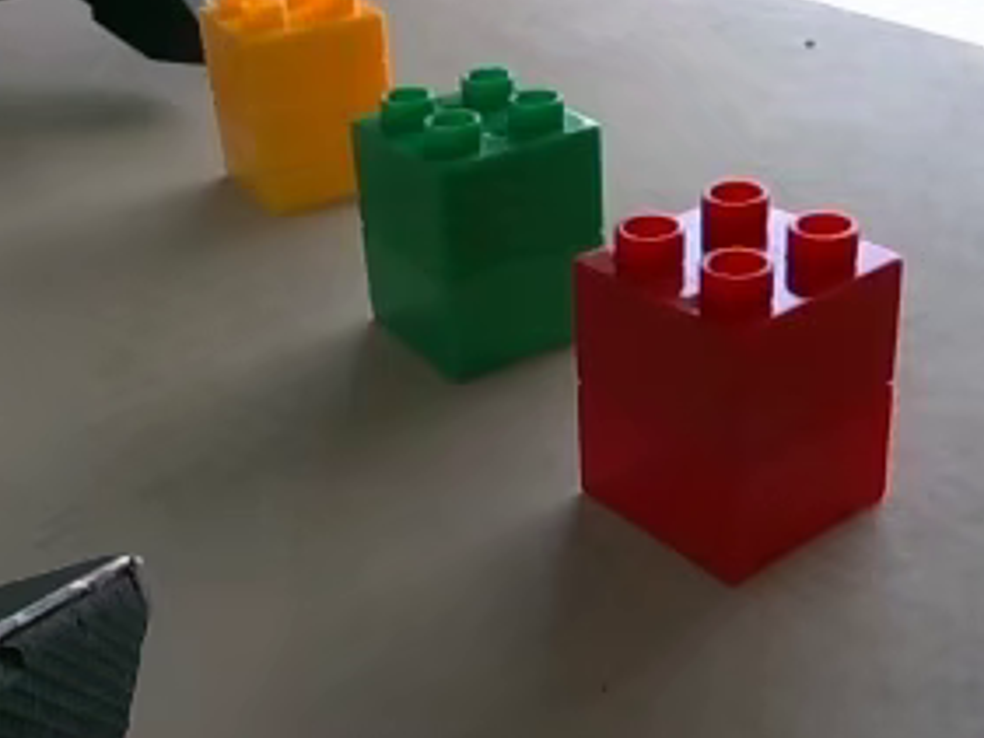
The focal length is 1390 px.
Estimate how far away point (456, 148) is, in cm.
21.9
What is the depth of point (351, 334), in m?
0.25
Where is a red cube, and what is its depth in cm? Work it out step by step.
Position in the image: (740, 386)
Edges: (579, 381), (894, 381)
Span in pixels = 894 - 579 = 315 px
Physical span ~ 4.2 cm
Distance = focal length * physical span / span in pixels = 1390 * 4.2 / 315 = 18.5 cm
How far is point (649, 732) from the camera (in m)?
0.16
